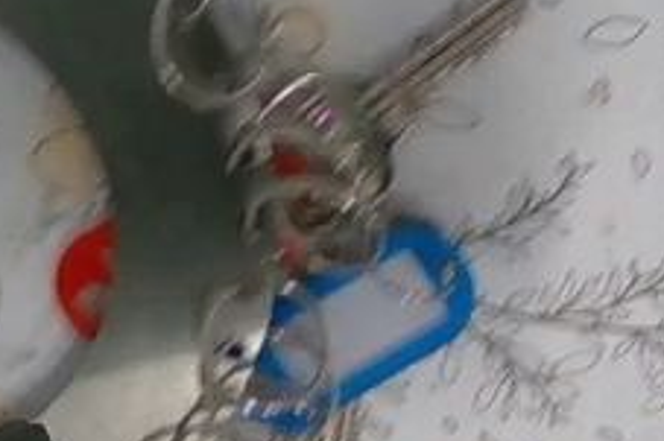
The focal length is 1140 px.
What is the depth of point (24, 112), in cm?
18.3
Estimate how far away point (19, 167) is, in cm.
18.6
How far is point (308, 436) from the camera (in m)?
0.211
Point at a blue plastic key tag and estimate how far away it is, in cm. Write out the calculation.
Location: (405, 308)
Edge pixels: (270, 381), (462, 258)
Apparent size = √((462 - 270)² + (381 - 258)²) = 228 px
True size ≈ 4.1 cm
Depth = focal length × true size / apparent size = 1140 × 4.1 / 228 = 20.5 cm
